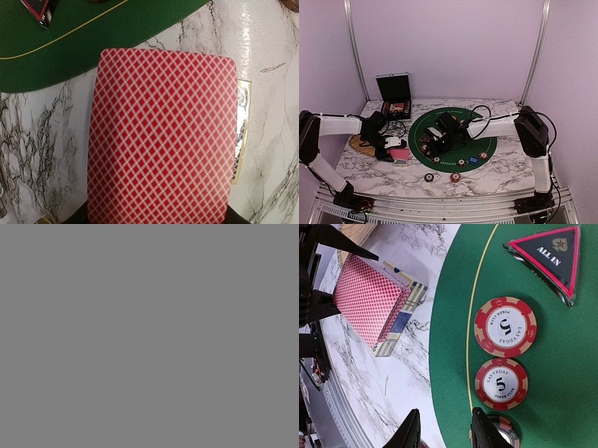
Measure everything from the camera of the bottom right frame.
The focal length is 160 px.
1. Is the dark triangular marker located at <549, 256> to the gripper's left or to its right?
right
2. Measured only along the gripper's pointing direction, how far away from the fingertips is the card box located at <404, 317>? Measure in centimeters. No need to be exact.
around 8cm
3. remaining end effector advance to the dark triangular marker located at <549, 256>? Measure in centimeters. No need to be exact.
around 4cm
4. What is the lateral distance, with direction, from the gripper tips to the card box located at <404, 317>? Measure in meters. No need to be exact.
left by 0.04m
